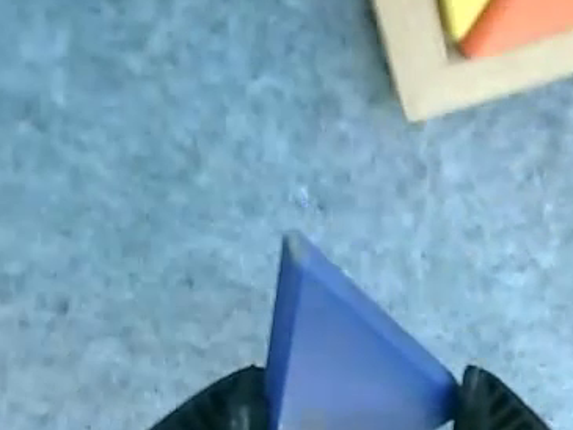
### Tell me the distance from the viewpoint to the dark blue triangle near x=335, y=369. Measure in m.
0.10 m.

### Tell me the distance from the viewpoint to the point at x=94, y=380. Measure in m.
0.18 m.

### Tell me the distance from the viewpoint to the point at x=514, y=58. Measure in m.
0.12 m.

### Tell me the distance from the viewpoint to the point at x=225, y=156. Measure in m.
0.14 m.

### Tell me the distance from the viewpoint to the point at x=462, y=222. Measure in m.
0.16 m.

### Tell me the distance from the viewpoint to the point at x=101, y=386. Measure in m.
0.18 m.

